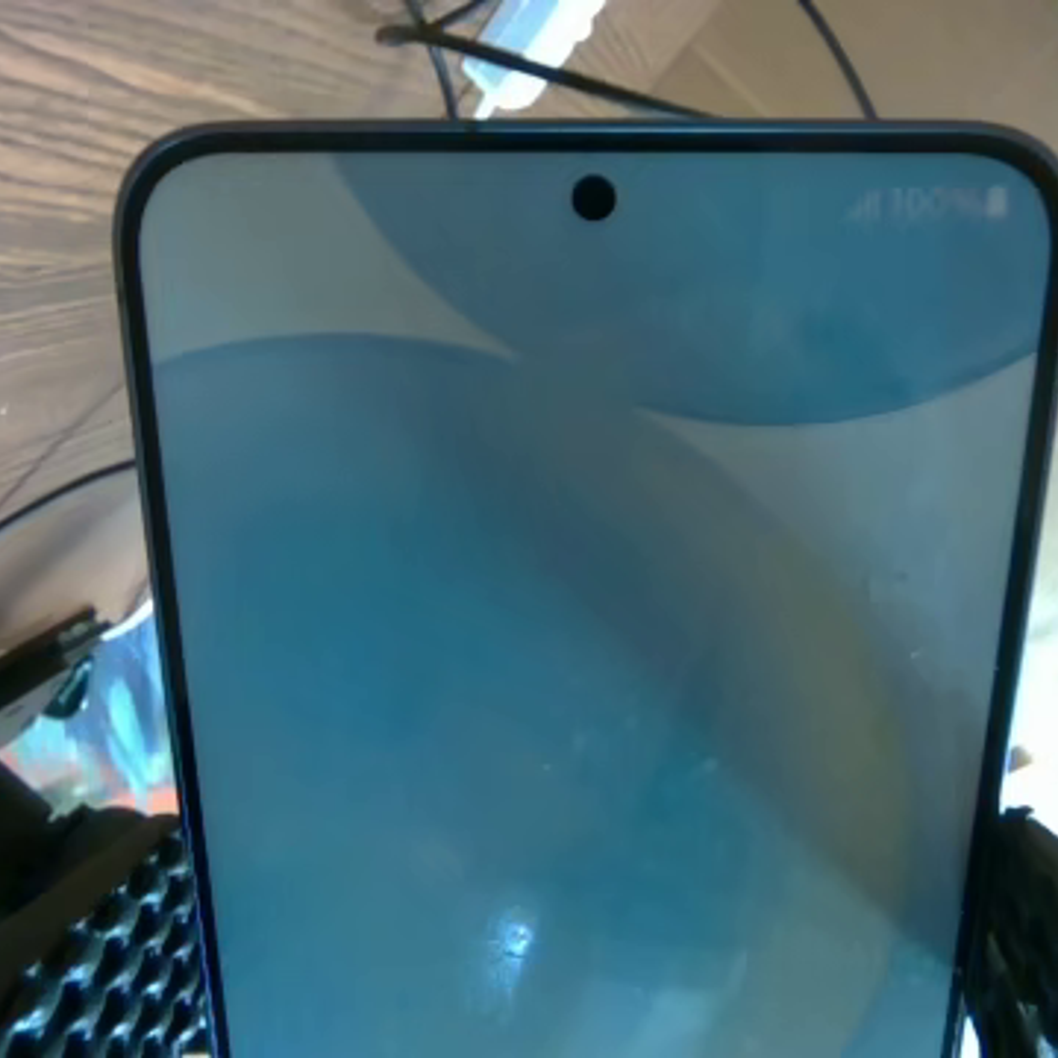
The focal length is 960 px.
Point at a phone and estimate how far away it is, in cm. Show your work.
Pixel: (595, 386)
Edge pixels: (154, 590), (1027, 590)
Span in pixels = 1027 - 154 = 873 px
True span ≈ 7.6 cm
Depth = focal length * true span / span in pixels = 960 * 7.6 / 873 = 8.4 cm
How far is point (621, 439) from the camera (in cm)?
8.0
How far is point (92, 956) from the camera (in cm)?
7.7
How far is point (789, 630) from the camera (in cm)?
8.4
